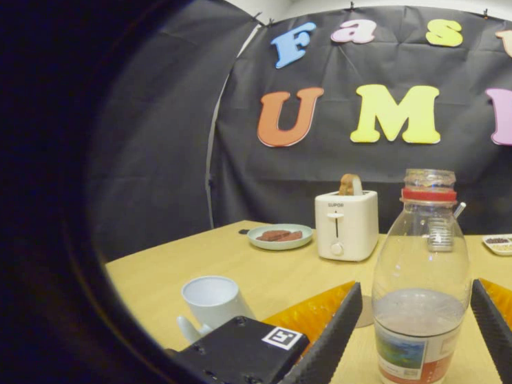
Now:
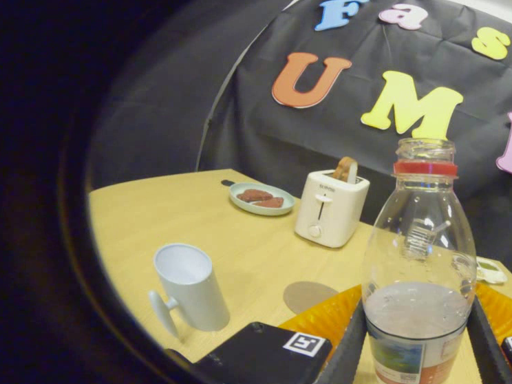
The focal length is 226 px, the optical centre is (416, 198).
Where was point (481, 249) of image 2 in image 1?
[511, 228]
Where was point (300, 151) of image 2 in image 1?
[304, 185]
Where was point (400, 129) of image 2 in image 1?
[391, 136]
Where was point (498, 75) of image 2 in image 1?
[463, 59]
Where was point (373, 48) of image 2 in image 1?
[338, 70]
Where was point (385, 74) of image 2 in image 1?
[358, 90]
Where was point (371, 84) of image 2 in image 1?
[348, 104]
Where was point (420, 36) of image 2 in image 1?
[377, 46]
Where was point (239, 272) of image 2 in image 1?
[274, 301]
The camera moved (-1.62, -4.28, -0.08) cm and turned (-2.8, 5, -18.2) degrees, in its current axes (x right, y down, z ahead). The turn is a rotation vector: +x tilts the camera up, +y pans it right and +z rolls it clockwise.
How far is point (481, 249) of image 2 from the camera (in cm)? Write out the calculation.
In image 1: (511, 228)
Lens distortion: too large to triangulate
Estimated depth ≈ 87.7 cm
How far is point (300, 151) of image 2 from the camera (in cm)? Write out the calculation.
In image 1: (304, 185)
Lens distortion: too large to triangulate
Estimated depth ≈ 75.7 cm
